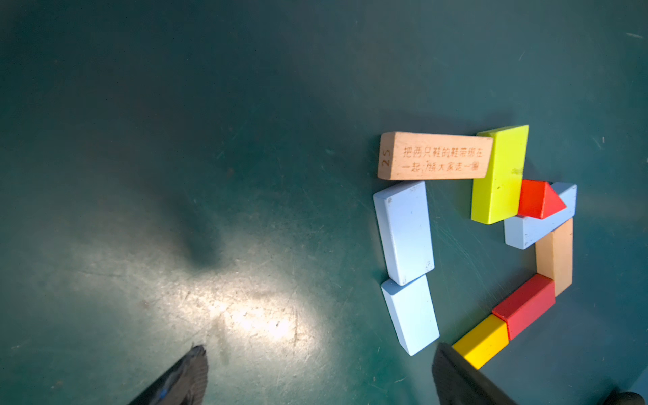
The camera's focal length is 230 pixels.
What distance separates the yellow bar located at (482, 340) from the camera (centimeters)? ~19.8 centimeters
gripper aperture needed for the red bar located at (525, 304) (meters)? ~0.031 meters
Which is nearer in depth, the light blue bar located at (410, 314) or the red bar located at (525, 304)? the light blue bar
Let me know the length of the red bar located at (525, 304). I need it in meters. ~0.059 meters
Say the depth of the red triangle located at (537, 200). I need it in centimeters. ~15.5 centimeters
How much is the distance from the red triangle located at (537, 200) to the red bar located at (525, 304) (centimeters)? ~10.4 centimeters
